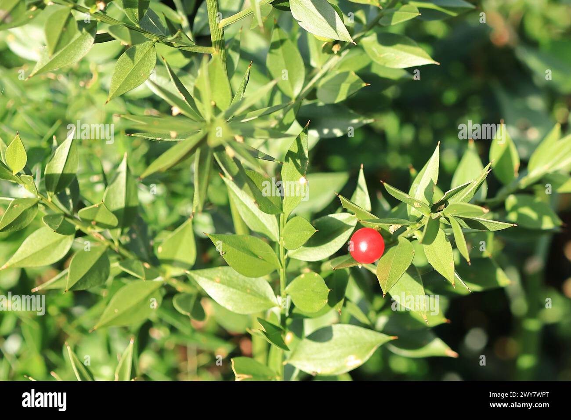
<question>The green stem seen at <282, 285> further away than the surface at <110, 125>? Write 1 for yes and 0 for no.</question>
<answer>0</answer>
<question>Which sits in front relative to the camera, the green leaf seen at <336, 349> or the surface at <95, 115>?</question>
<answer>The green leaf seen at <336, 349>.</answer>
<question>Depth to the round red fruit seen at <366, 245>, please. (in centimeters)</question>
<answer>Approx. 20.1 centimeters.</answer>
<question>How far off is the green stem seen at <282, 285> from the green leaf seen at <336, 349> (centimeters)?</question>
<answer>Approx. 2.6 centimeters.</answer>
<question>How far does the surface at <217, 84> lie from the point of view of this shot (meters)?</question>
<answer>Approx. 0.183 meters.</answer>
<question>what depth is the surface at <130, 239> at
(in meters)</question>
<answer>Approx. 0.242 meters.</answer>
